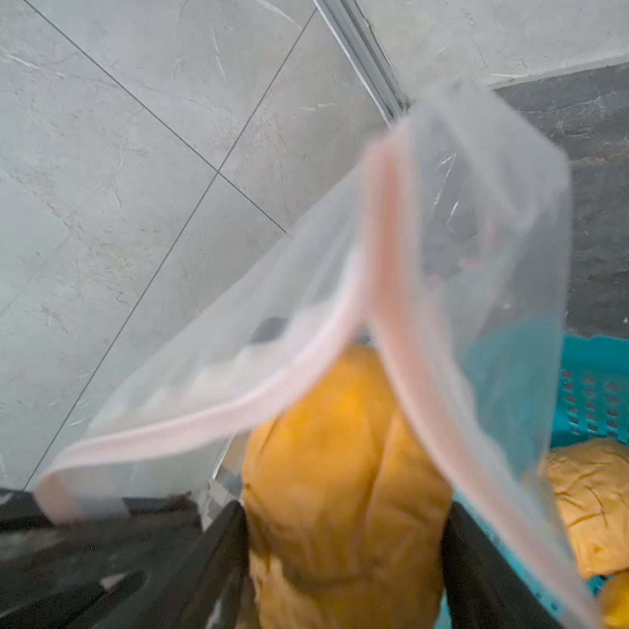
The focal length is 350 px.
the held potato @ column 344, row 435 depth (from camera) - 0.082 m
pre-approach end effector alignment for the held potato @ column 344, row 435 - 0.002 m to the left; 0.028 m up
